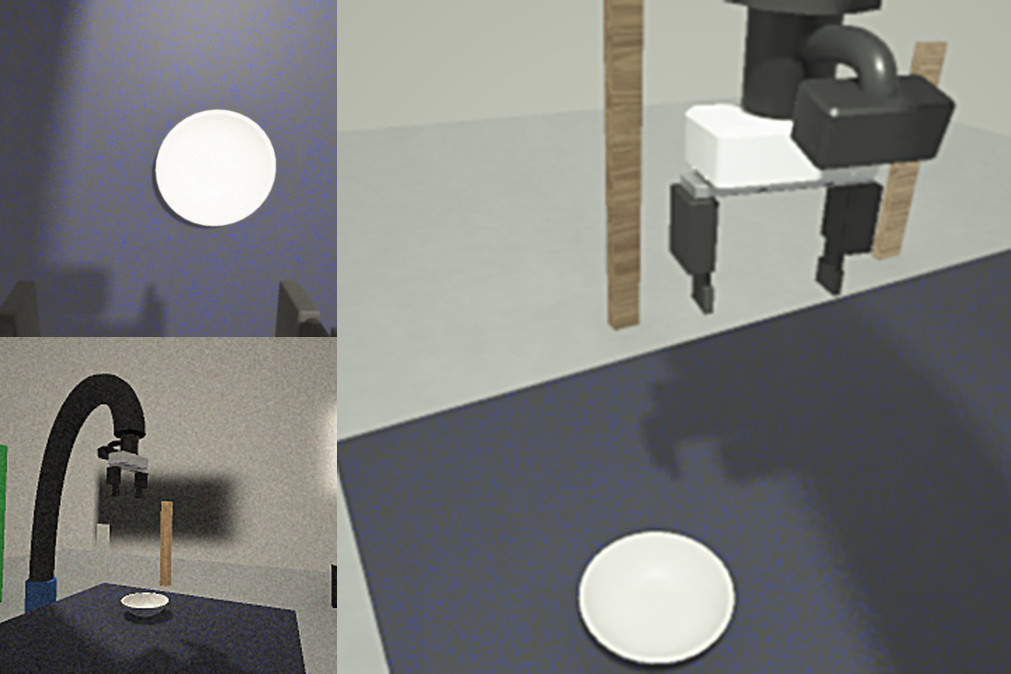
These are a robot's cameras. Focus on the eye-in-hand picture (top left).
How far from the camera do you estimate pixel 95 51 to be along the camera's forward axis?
34.6 centimetres

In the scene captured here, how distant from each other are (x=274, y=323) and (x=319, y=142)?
8.13 inches

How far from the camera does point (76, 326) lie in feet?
1.362

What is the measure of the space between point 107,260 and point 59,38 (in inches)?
9.13

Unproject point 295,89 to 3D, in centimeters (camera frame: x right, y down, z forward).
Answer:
(12.1, -7.5, 35.7)

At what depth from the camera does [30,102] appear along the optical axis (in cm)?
35.6

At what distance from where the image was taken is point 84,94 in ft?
1.166

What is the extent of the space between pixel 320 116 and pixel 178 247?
194 millimetres

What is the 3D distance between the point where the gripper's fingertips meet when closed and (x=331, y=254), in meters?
0.344

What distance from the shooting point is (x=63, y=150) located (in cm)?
36.8

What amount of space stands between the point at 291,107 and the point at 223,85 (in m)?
0.070

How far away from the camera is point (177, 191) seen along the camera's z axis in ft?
1.193

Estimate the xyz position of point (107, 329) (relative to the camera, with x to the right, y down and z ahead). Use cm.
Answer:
(-7.0, 18.3, 41.7)

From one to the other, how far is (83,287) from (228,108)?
0.812ft

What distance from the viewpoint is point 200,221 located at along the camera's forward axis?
0.355 m

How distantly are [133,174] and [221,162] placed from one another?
90mm

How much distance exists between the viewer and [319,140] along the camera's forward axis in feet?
1.212

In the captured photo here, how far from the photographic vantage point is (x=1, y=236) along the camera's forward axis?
0.389m

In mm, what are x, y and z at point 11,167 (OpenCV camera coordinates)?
(-161, -1, 371)
